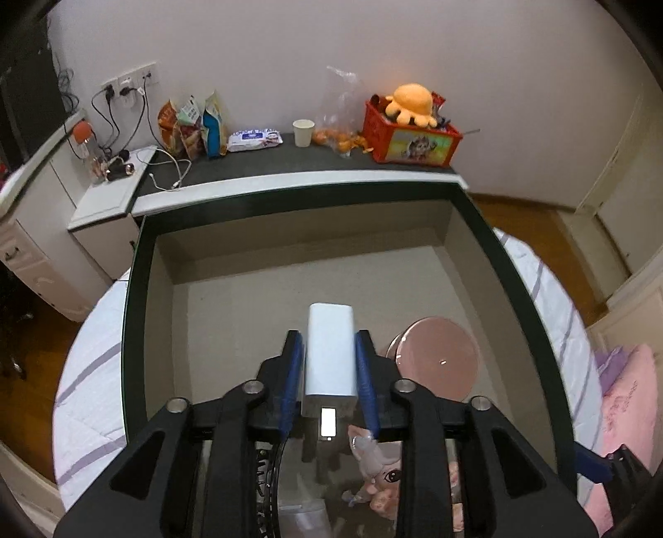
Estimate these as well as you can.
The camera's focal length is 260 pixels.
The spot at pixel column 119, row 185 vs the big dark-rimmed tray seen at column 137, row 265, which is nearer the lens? big dark-rimmed tray seen at column 137, row 265
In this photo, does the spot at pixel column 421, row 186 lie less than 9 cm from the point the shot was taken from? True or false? False
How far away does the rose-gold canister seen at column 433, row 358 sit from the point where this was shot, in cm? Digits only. 10.3
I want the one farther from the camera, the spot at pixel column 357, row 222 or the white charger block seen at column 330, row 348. spot at pixel column 357, row 222
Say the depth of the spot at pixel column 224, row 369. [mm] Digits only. 142
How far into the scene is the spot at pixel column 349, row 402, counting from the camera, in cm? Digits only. 9.7
